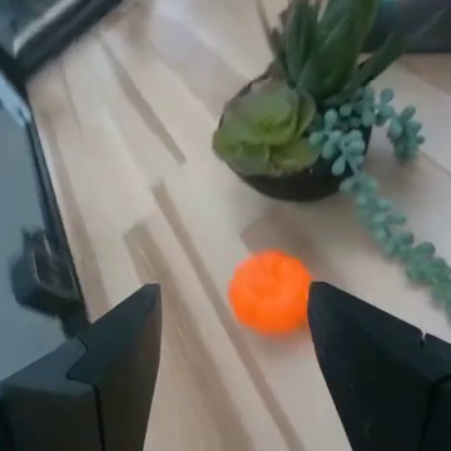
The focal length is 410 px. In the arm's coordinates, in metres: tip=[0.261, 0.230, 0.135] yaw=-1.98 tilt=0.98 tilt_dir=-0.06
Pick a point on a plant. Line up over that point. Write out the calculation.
Plant: pixel (261, 144)
Where the gripper would land: (341, 387)
Error right in the image ~ -0.012 m
Error up in the image ~ 0.127 m
Image right, in the arm's axes = (cos(yaw), sin(yaw)) = (cos(-1.98), sin(-1.98)) = (-0.398, -0.917)
Image up, in the arm's axes = (-sin(yaw), cos(yaw)) = (0.917, -0.398)
Move = error right * image right + error up * image up = -0.012 * (-0.398, -0.917) + 0.127 * (0.917, -0.398) = (0.121, -0.040) m
Target = tip + move = (0.261, 0.230) + (0.121, -0.040) = (0.382, 0.190) m
Length of the move = sqrt(0.121**2 + (-0.040)**2) = 0.127 m
Already lined up (within 0.02 m)? 0.127 >= 0.02, so no
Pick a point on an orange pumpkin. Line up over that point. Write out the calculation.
Orange pumpkin: pixel (268, 287)
Where the gripper would land: (341, 387)
Error right in the image ~ -0.027 m
Error up in the image ~ 0.052 m
Image right, in the arm's axes = (cos(yaw), sin(yaw)) = (cos(-1.98), sin(-1.98)) = (-0.398, -0.917)
Image up, in the arm's axes = (-sin(yaw), cos(yaw)) = (0.917, -0.398)
Move = error right * image right + error up * image up = -0.027 * (-0.398, -0.917) + 0.052 * (0.917, -0.398) = (0.058, 0.004) m
Target = tip + move = (0.261, 0.230) + (0.058, 0.004) = (0.319, 0.234) m
Length of the move = sqrt(0.058**2 + 0.004**2) = 0.058 m
Already lined up (within 0.02 m)? 0.058 >= 0.02, so no
